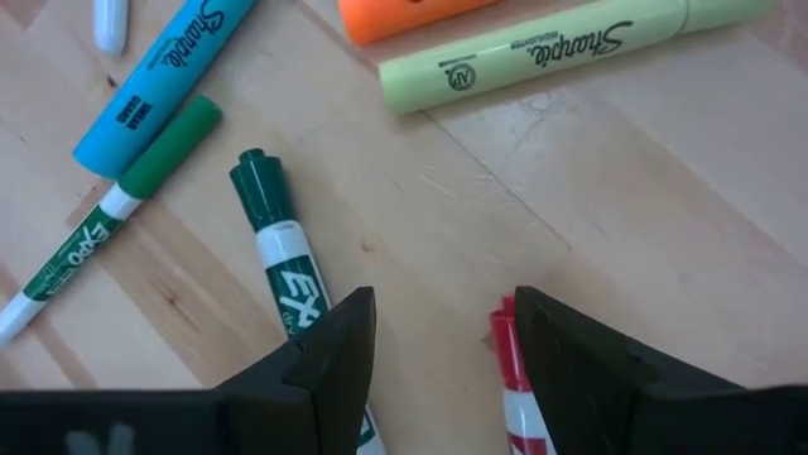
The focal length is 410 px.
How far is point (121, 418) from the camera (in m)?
0.04
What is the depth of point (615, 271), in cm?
13.2
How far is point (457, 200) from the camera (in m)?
0.14
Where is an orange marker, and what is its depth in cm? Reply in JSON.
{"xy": [376, 19], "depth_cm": 13.5}
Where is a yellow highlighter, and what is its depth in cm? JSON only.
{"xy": [587, 33], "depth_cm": 12.1}
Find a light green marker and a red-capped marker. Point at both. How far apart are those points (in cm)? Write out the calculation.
Light green marker: at (190, 128), depth ~ 15.1 cm
Red-capped marker: at (528, 435), depth ~ 12.0 cm
Difference in the image plane ~ 15.2 cm
Depth difference = 15.1 - 12.0 = 3.1 cm
Distance = sqrt(difference in the image plane**2 + depth difference**2) = sqrt(15.2**2 + 3.1**2) = 15.5 cm
